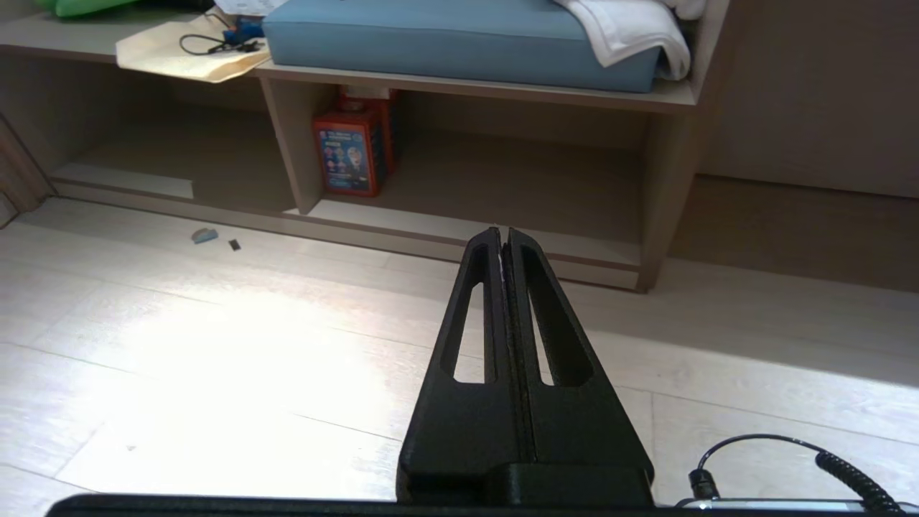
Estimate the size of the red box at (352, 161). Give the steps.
True size ≈ 20.1 cm
Endpoints: (344, 112), (359, 195)
Size in the image = √((359 - 344)² + (195 - 112)²) = 84 px
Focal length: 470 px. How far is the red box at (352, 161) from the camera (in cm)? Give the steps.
Distance = focal length × true size / size in the image = 470 × 20.1 / 84 = 112.5 cm
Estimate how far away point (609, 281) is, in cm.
103.3
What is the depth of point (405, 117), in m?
1.432
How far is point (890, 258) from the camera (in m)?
1.090
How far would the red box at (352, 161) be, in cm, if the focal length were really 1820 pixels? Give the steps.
Distance = focal length × true size / size in the image = 1820 × 20.1 / 84 = 435.5 cm
